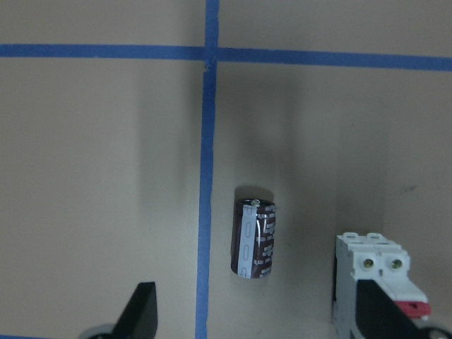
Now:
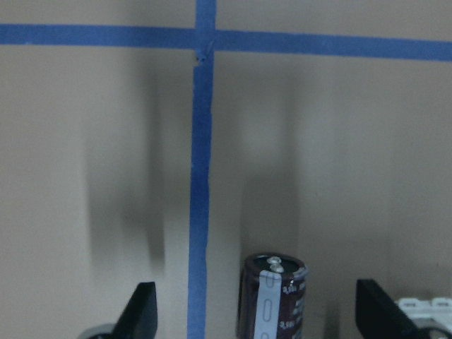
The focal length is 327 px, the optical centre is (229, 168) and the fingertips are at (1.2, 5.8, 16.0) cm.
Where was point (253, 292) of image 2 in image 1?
[239, 219]
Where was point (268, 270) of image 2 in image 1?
[249, 205]
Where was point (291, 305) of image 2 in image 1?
[263, 226]
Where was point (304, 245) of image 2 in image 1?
[278, 194]
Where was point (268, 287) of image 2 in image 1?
[248, 214]
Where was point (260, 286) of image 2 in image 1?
[243, 214]
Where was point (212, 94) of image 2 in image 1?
[216, 91]
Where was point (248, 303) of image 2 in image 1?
[237, 228]
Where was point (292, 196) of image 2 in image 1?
[270, 161]
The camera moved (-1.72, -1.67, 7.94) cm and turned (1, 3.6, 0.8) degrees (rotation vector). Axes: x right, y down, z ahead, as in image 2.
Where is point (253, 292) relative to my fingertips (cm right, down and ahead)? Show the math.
Same point in image 1: (239, 219)
Lens distortion: small
Corrected for the turn = (239, 219) rotated by (-1, -3.6, -0.8) degrees = (219, 225)
Parallax in y = 225 - 292 = -67 px
Pixels from centre = 225 - 168 = 57 px
Depth = (focal length · move down - pixels from centre · move ahead) / parallax = (327 · (-1.67) - 57 · 7.94) / (-67) = (-546.09 - 452.58) / (-67) = -998.67 / (-67) = 14.9 cm
Right of the camera = (x - centre x) · depth / focal length = (253 - 229) · 14.9 / 327 = 1.1 cm
Down from the camera = (y - centre y) · depth / focal length = (292 - 168) · 14.9 / 327 = 5.7 cm
From the fingertips = (right, down, depth) - fingertips = (1.1, 5.7, 14.9) - (1.2, 5.8, 16.0) = (-0.1, -0.1, -1.1) cm
Would the fingertips close on that exact spot? yes
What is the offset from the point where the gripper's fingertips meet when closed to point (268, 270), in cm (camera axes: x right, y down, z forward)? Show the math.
Same point in image 1: (249, 205)
Lens distortion: small
Corrected for the turn = (249, 205) rotated by (-1, -3.6, -0.8) degrees = (229, 211)
Parallax in y = 211 - 270 = -59 px
Pixels from centre = 211 - 168 = 43 px
Depth = (focal length · move down - pixels from centre · move ahead) / parallax = (327 · (-1.67) - 43 · 7.94) / (-59) = (-546.09 - 341.42) / (-59) = -887.51 / (-59) = 15.0 cm
Right of the camera = (x - centre x) · depth / focal length = (268 - 229) · 15.0 / 327 = 1.8 cm
Down from the camera = (y - centre y) · depth / focal length = (270 - 168) · 15.0 / 327 = 4.7 cm
From the fingertips = (right, down, depth) - fingertips = (1.8, 4.7, 15.0) - (1.2, 5.8, 16.0) = (0.6, -1.1, -1.0) cm
Would the fingertips close on that exact spot? maybe
